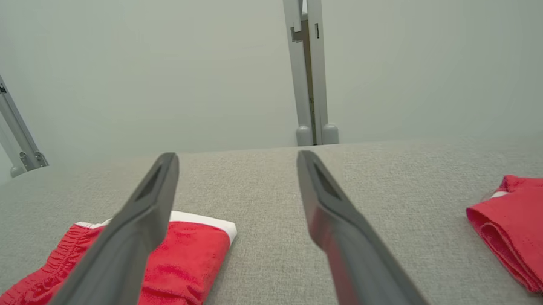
| pixel (109, 208) distance to camera | 37 cm |
| lens-to-pixel (63, 249) distance | 25 cm |
| which farther pixel (118, 299) or pixel (20, 138) | Pixel (20, 138) |
| pixel (129, 66) camera distance | 81 cm |
